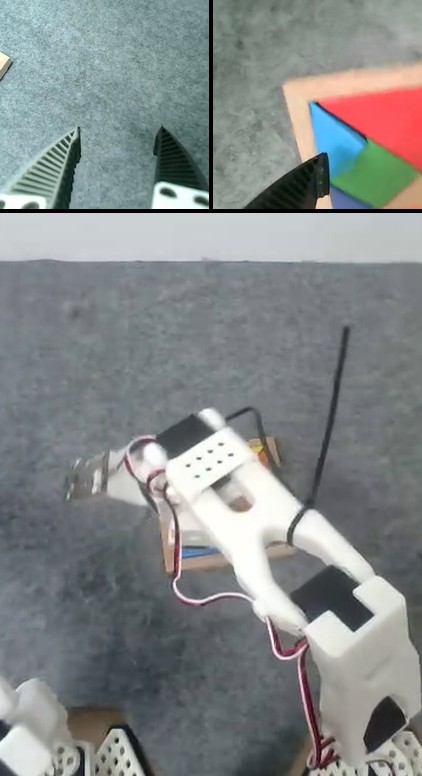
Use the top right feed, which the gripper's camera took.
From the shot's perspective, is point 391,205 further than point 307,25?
Yes

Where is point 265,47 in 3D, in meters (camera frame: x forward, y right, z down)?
(0.132, -0.024, -0.026)

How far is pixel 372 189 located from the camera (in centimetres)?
15.0

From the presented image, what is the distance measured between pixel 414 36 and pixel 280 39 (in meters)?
0.061

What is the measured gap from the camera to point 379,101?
0.416 feet

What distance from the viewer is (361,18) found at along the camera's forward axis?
121 millimetres

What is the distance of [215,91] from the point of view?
145mm

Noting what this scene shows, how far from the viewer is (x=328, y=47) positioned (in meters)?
0.128

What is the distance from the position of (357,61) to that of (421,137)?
1.94 inches

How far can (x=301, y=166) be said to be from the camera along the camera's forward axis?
4.55 inches

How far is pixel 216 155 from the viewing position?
162mm

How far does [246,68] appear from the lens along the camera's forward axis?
13.8 cm

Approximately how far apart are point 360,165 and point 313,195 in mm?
43

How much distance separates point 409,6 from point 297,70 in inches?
2.29

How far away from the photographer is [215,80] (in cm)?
14.2

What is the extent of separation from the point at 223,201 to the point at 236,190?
0.013 meters

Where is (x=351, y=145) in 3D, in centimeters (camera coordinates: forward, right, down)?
(13.8, 1.7, 2.1)

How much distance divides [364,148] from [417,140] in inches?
1.08

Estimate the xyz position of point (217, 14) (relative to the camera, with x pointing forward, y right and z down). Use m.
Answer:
(0.129, -0.043, -0.039)

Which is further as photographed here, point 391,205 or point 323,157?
point 391,205
